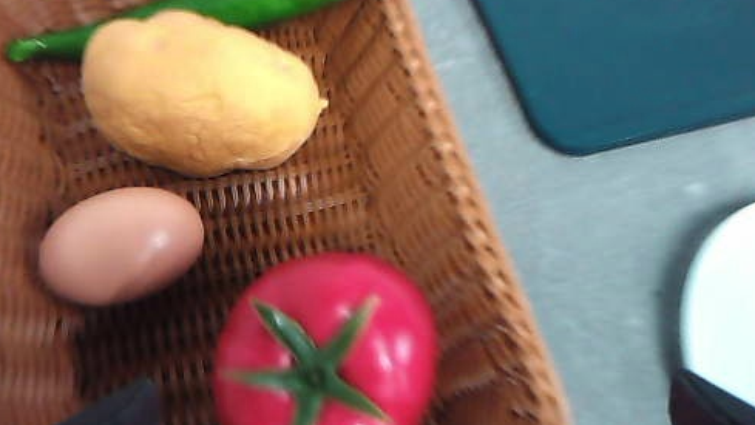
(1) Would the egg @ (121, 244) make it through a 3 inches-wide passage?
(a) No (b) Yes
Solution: (b)
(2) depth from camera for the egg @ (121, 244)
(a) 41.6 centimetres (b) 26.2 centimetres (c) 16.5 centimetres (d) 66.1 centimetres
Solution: (b)
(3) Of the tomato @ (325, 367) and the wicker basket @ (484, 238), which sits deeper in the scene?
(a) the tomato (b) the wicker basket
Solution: (b)
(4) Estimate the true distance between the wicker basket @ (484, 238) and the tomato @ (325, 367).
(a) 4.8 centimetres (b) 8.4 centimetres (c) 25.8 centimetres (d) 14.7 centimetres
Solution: (b)
